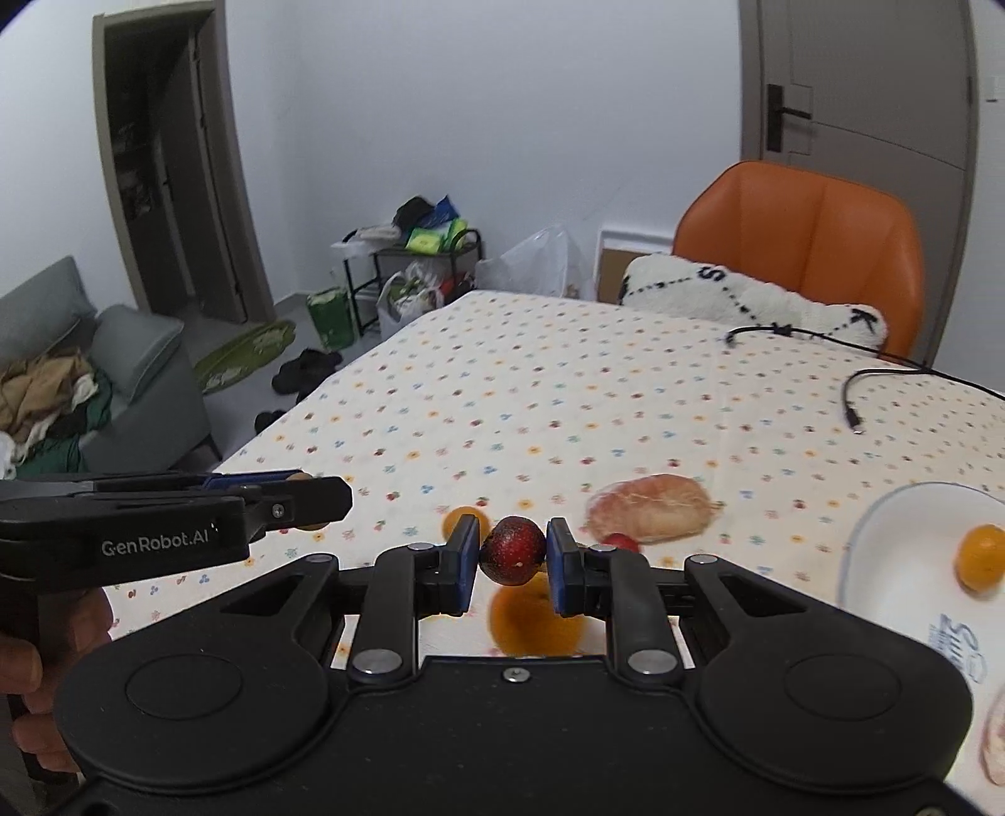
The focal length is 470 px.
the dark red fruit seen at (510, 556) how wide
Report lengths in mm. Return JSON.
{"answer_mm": 16}

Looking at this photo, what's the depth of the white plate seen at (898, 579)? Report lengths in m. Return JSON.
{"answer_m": 0.18}

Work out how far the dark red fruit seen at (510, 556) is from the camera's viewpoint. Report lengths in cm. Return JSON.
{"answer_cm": 12}

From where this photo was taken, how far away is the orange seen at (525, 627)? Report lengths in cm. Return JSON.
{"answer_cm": 18}

